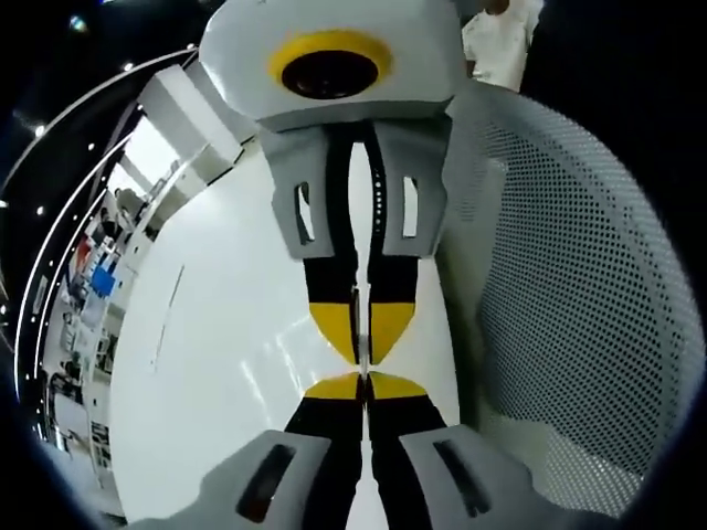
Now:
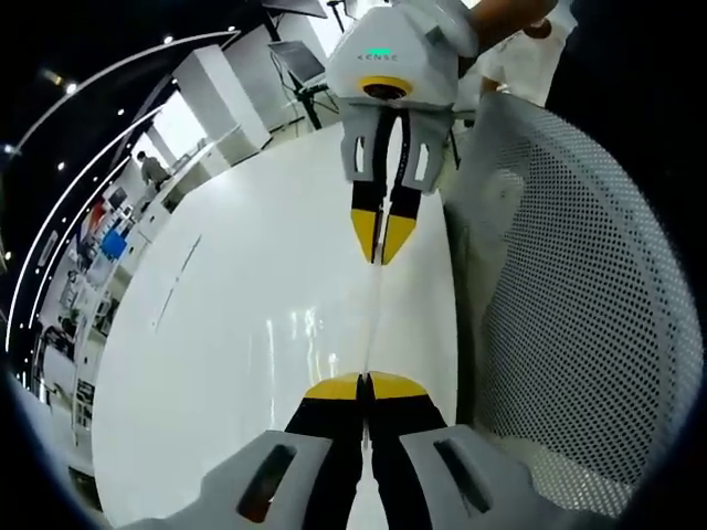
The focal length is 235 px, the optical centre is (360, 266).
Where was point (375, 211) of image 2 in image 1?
moved
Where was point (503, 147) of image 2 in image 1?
[477, 138]
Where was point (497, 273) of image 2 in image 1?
[486, 266]
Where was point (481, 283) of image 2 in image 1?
[470, 277]
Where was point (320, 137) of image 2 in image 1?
hidden
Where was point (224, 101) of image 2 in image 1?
[192, 119]
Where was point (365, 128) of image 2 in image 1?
moved
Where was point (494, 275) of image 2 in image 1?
[483, 269]
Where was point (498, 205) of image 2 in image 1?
[479, 198]
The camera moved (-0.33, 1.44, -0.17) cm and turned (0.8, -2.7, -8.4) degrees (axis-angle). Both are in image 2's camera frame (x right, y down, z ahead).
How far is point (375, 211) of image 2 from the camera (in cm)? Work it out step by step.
In image 1: it moved, so can't triangulate
Depth by eye ~ 17.4 cm
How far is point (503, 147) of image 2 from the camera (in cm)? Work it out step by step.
In image 1: (477, 138)
Lens distortion: too large to triangulate
Depth by eye ~ 17.3 cm
